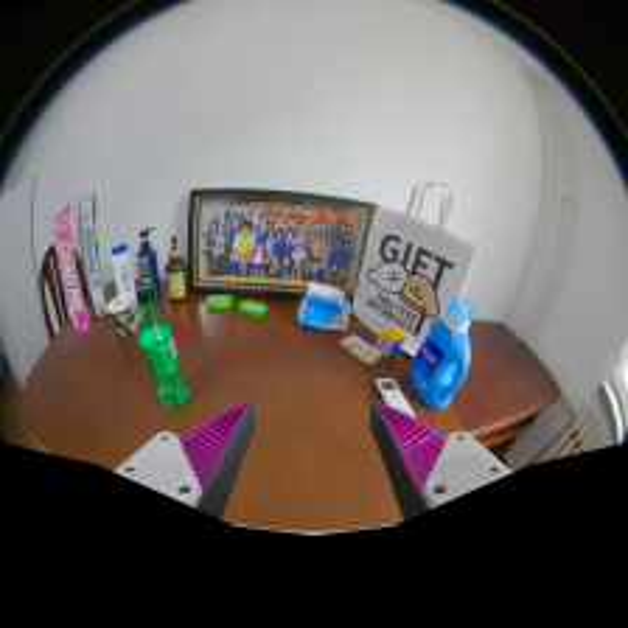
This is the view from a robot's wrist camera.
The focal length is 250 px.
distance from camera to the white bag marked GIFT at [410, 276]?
0.600 m
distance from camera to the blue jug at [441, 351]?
0.465 m
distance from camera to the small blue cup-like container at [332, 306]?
0.690 m
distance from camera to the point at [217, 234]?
0.724 m
